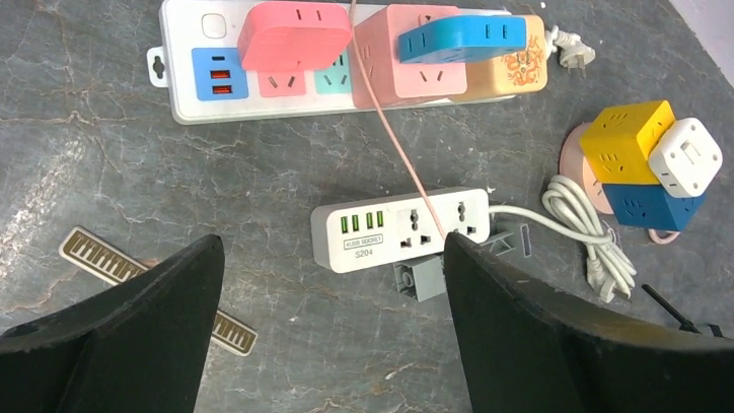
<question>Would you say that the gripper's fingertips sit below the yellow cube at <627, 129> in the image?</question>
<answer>Yes.</answer>
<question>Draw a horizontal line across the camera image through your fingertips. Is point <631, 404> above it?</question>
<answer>No.</answer>
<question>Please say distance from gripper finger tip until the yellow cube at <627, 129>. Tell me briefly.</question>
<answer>Estimated at 38.0 centimeters.</answer>
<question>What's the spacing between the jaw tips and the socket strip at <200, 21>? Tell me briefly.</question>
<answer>About 20.2 centimeters from the socket strip at <200, 21>.</answer>
